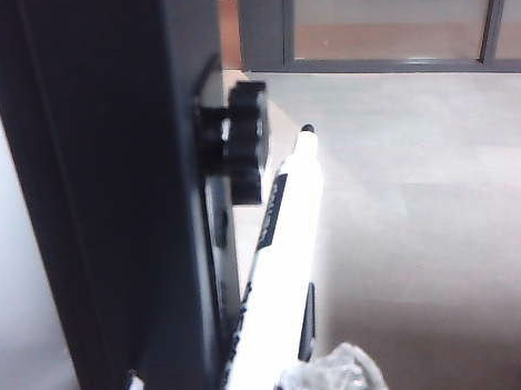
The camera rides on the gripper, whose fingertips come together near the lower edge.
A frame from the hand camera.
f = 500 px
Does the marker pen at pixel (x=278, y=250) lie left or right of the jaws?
Right, I think.

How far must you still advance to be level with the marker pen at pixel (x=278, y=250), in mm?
About 43 millimetres, forward only.

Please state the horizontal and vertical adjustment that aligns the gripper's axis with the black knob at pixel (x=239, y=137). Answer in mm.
Go 5 millimetres to the right and 43 millimetres up.

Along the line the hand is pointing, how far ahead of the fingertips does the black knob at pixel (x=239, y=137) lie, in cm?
About 1.5 centimetres along the axis.

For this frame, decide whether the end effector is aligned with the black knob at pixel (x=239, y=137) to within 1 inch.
No.

